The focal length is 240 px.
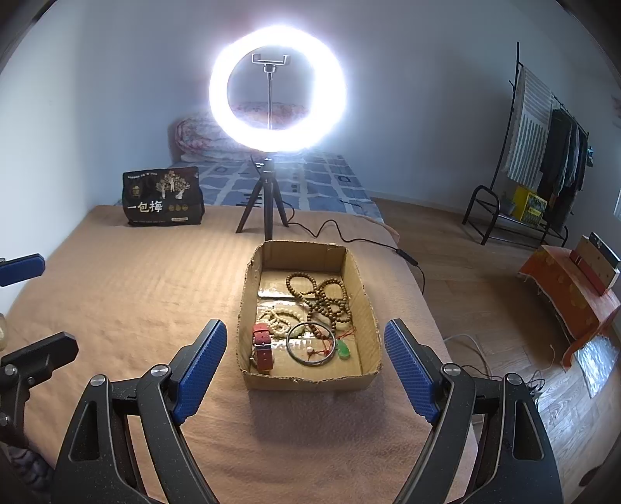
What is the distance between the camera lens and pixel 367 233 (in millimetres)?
637

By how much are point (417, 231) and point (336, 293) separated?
1.235 metres

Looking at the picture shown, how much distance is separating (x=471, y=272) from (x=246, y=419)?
4.443ft

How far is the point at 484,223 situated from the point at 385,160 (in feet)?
3.668

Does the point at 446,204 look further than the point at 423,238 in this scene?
Yes

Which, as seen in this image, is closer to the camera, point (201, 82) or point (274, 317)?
point (274, 317)

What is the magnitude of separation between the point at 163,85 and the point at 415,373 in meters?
1.369

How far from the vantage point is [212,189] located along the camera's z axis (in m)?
0.806

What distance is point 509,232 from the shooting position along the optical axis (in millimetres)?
1694

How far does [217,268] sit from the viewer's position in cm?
45.6

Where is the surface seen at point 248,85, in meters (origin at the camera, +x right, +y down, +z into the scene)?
(-0.353, -1.081, 1.179)

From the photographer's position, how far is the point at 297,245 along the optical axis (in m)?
0.443

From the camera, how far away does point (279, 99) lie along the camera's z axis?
4.091ft

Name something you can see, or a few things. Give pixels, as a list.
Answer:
- bangle (310,342)
- box (310,380)

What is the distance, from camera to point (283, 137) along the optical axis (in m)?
0.419

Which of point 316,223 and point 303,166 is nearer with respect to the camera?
point 316,223

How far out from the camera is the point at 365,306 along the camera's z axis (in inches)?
13.42

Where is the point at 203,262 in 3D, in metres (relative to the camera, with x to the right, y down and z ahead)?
(-0.211, 0.009, 0.466)
